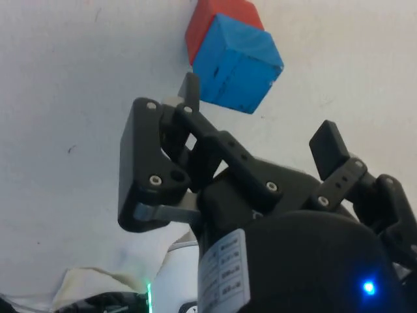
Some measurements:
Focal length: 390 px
[request] What distance is the red cube seen at column 202, row 21 from the camera at? Measure in centimetres. Digits only.
[reply] 32.4
[request] Which is closest to the camera between the spot at pixel column 319, row 120 and the spot at pixel column 204, row 37?
[reply] spot at pixel column 204, row 37
[request] How far does the blue cube seen at column 237, row 61 lie from the point of view of this shot? Measure in centimetres. Digits only.
[reply] 28.2
[request] distance from the spot at pixel column 124, row 114 to the spot at pixel column 376, row 136? Measure in centimetres. Digits only.
[reply] 31.4
[request] Which is nearer in depth, the spot at pixel column 376, row 136 or the spot at pixel column 162, row 93?
[reply] spot at pixel column 162, row 93
[request] Estimate the distance between the camera and the spot at pixel column 380, row 51. Measure in centimetres. Digits only.
[reply] 41.2
[request] Please tell me the depth of the spot at pixel column 143, row 283 as seen from the camera. Measure in centimetres. Digits only.
[reply] 65.6
